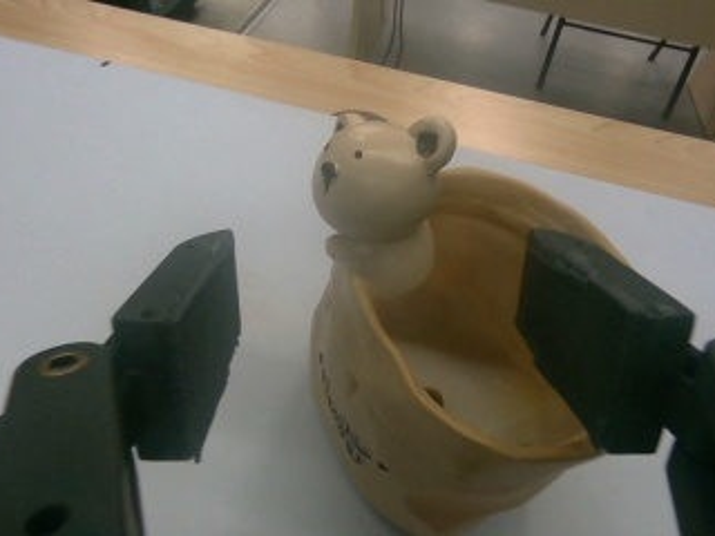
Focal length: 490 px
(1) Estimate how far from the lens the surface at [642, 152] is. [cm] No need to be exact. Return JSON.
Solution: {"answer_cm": 32}
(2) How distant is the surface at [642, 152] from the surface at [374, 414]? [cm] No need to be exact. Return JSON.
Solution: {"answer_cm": 29}
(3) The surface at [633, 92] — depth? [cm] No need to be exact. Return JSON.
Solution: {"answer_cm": 173}
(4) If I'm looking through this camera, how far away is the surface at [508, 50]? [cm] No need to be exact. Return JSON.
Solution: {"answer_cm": 183}
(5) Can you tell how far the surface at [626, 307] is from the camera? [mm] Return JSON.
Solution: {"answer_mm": 72}
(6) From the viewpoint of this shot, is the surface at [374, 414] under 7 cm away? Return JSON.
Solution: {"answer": false}
